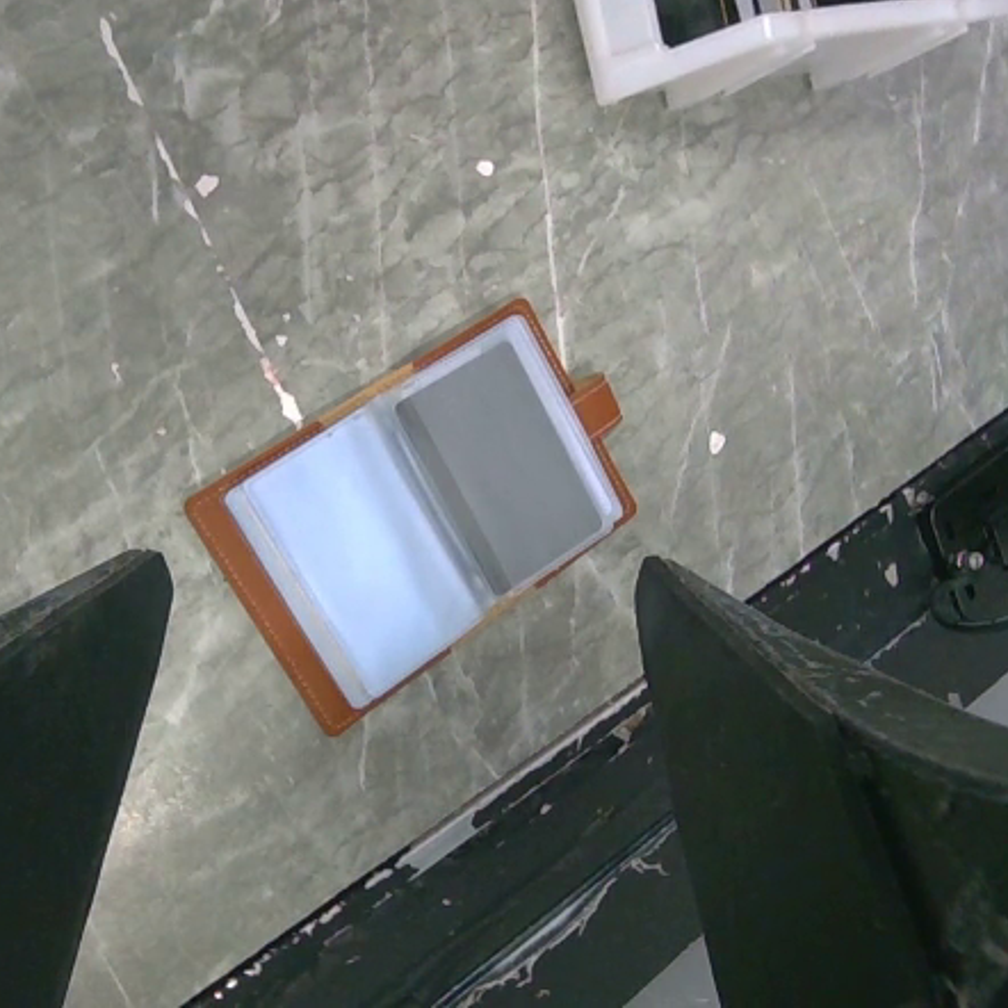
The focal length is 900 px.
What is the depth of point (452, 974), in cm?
34.9
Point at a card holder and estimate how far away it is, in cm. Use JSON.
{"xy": [359, 539], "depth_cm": 32.6}
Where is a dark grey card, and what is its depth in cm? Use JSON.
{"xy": [496, 461], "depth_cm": 34.5}
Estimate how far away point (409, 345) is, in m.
0.346
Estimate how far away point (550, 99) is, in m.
0.372
